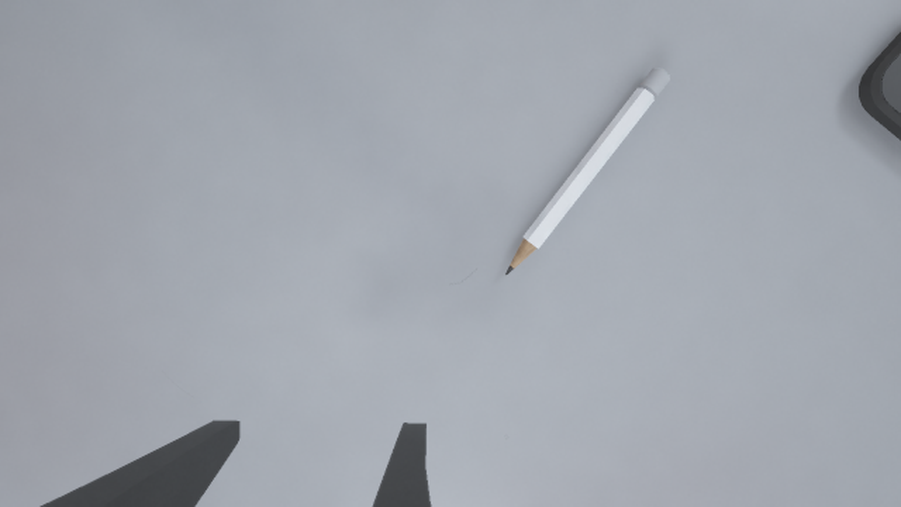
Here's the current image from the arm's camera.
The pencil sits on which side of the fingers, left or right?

right

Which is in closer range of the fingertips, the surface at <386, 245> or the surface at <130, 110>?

the surface at <386, 245>

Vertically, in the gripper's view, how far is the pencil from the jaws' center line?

7 centimeters up

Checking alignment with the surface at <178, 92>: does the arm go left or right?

left

